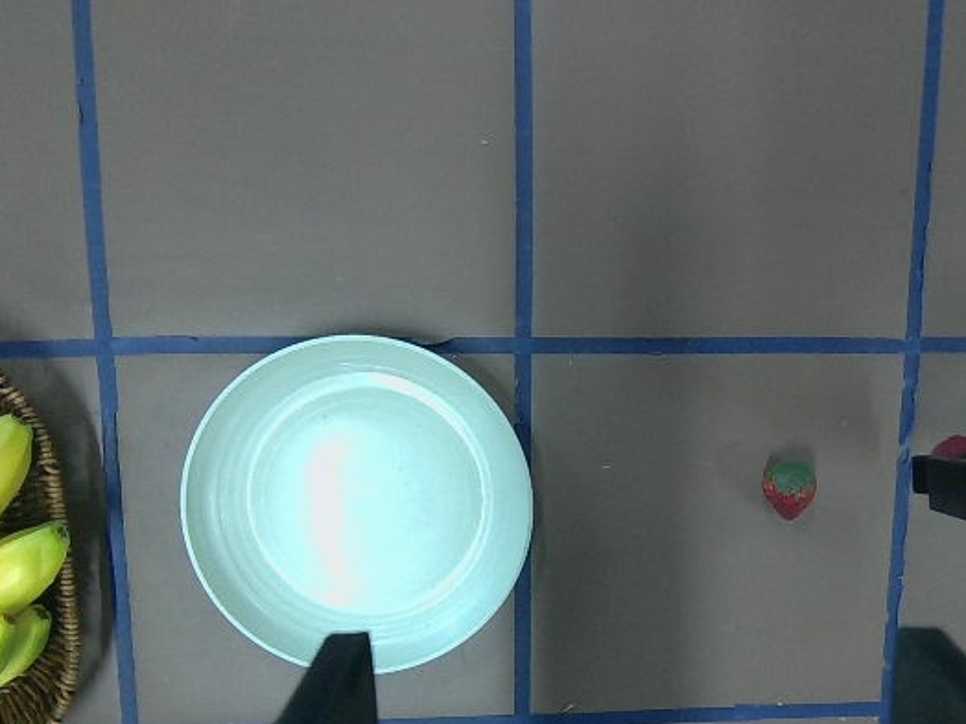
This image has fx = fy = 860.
Q: If you want to line up with the plate at (356, 478), is it a left or a right move?
A: left
Q: If you want to line up with the strawberry at (789, 479), is it a left or a right move?
A: right
Q: How far forward must the end effector still travel before its fingertips draw even with the plate at (356, 478)? (in mm)
A: about 339 millimetres
Q: how far ahead along the gripper direction is the strawberry at (789, 479)
(in mm)
A: about 344 millimetres
